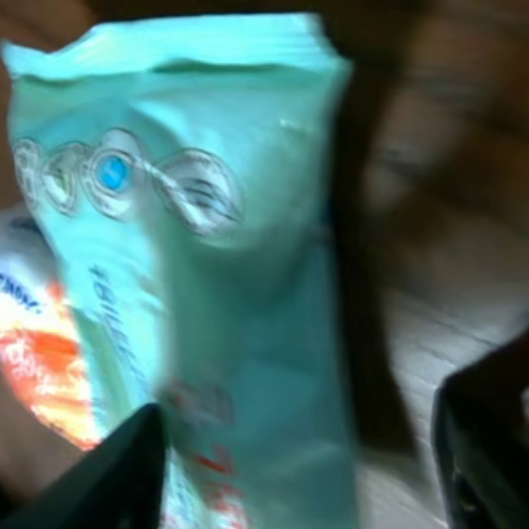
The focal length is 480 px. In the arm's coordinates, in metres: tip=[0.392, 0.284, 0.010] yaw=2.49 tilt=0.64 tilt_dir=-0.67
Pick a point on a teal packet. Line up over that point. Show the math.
Teal packet: pixel (171, 115)
Where the gripper would land: (288, 437)
Error right in the image ~ -0.021 m
Error up in the image ~ 0.061 m
Image right, in the arm's axes = (cos(yaw), sin(yaw)) = (cos(2.49), sin(2.49)) = (-0.795, 0.606)
Image up, in the arm's axes = (-sin(yaw), cos(yaw)) = (-0.606, -0.795)
Move = error right * image right + error up * image up = -0.021 * (-0.795, 0.606) + 0.061 * (-0.606, -0.795) = (-0.020, -0.061) m
New position = tip + move = (0.392, 0.284) + (-0.020, -0.061) = (0.372, 0.223) m
Length of the move = sqrt((-0.020)**2 + (-0.061)**2) = 0.064 m
Lined up before the move (within 0.02 m)? 0.064 >= 0.02, so no
